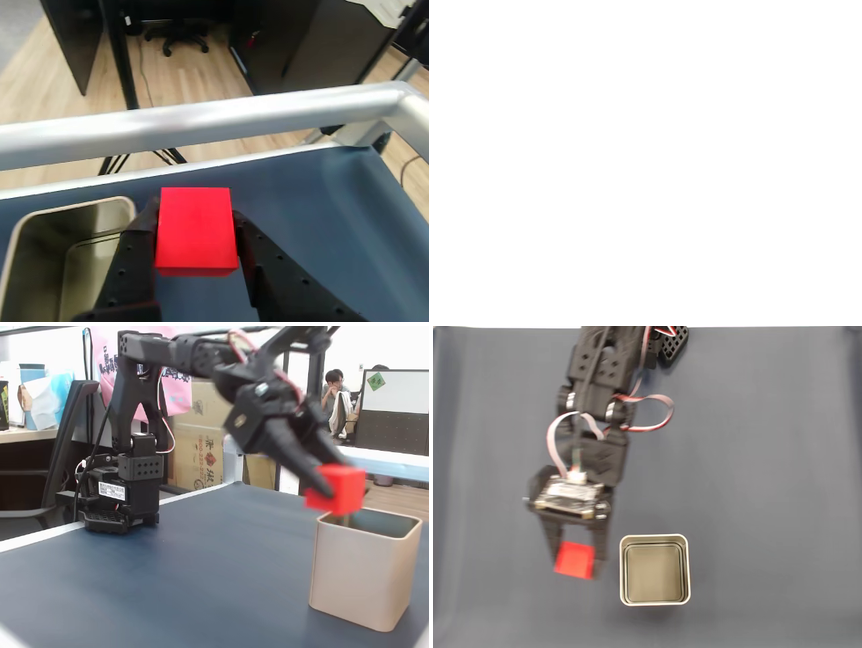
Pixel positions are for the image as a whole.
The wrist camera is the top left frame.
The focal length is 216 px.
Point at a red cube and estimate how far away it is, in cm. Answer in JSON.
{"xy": [193, 231], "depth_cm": 11.3}
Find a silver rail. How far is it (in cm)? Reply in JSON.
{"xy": [171, 127], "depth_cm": 20.3}
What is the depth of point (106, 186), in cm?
25.6
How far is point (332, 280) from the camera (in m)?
0.20
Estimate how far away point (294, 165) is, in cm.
27.1
